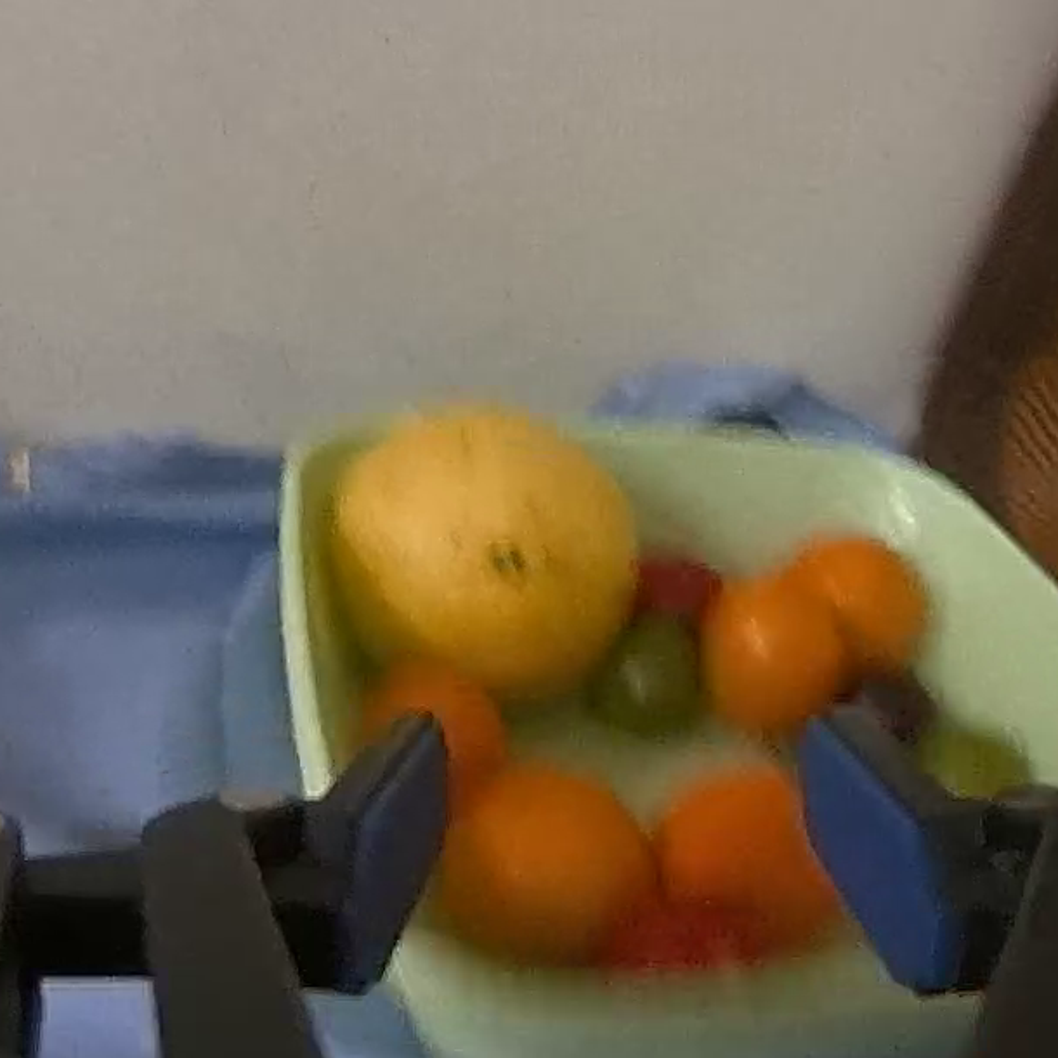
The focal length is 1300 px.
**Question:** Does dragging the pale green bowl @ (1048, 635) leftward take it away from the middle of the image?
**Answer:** No

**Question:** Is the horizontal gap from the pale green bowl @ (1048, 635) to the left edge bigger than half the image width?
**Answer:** Yes

